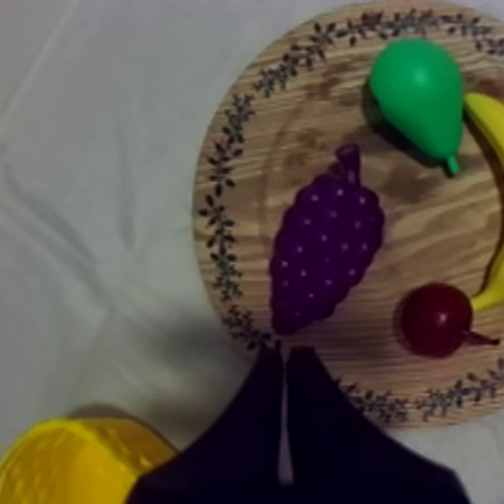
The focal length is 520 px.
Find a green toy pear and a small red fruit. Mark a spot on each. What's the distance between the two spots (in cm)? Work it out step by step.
Green toy pear: at (418, 89), depth: about 31.5 cm
Small red fruit: at (433, 321), depth: about 32.5 cm
Difference across the image: about 15.1 cm
Depth difference = 32.5 - 31.5 = 1.0 cm
Total distance = sqrt(difference across the image^2 + depth difference^2) = sqrt(15.1^2 + 1.0^2) = 15.1 cm
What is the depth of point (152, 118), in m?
0.426
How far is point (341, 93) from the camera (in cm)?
38.4
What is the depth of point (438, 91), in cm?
31.5
